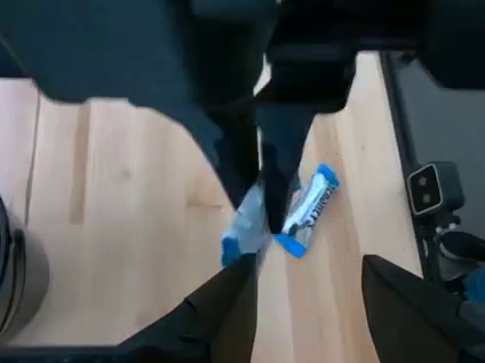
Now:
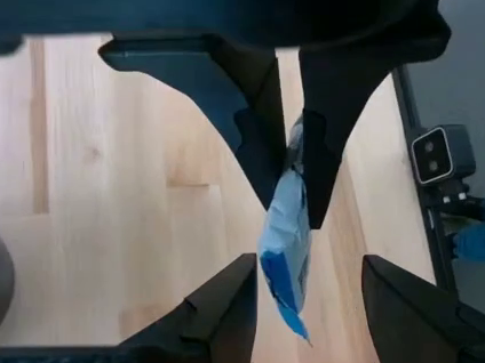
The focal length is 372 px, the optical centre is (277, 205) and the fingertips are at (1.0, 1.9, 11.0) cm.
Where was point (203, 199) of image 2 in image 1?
[214, 217]
